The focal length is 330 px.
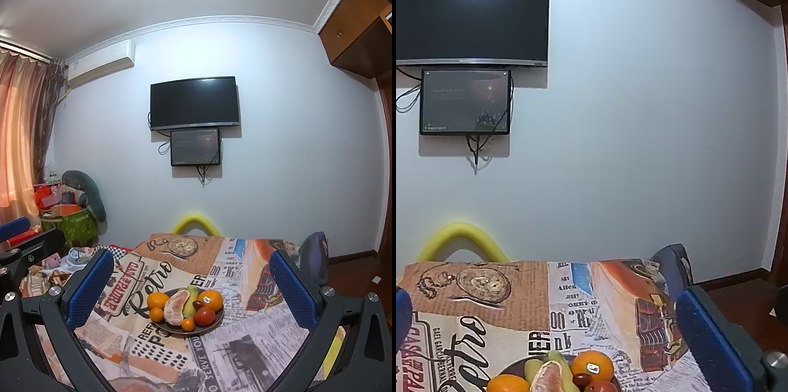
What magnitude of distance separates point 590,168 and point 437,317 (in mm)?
1156

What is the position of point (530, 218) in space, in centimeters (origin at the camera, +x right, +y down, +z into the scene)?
(-29.4, 10.5, 156.1)

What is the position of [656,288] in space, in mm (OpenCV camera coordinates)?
(166, 231, 810)

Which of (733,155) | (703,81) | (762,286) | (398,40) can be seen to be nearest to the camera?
(398,40)

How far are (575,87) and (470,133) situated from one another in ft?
1.781

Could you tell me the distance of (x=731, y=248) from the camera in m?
2.110

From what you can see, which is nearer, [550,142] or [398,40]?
[398,40]

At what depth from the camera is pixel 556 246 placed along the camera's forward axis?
163.7 centimetres

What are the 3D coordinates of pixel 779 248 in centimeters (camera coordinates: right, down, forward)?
(139.1, 37.7, 213.0)

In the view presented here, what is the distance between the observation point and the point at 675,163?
1.811 metres

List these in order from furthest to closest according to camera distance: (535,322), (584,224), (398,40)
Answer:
(584,224), (398,40), (535,322)

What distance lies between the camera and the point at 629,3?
156.0 cm

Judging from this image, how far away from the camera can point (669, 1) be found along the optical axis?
1.642 m

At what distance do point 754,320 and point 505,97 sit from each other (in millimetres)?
1830

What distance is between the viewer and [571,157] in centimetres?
158.3

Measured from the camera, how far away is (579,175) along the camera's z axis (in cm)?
161.5

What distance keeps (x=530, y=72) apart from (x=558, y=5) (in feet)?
1.270

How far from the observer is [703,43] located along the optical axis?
1763 millimetres

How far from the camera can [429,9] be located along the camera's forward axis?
1.158 m

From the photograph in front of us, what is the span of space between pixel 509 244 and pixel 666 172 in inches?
36.30

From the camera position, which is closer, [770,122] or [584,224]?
[584,224]

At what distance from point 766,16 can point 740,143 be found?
41.30 inches

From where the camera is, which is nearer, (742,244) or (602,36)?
(602,36)
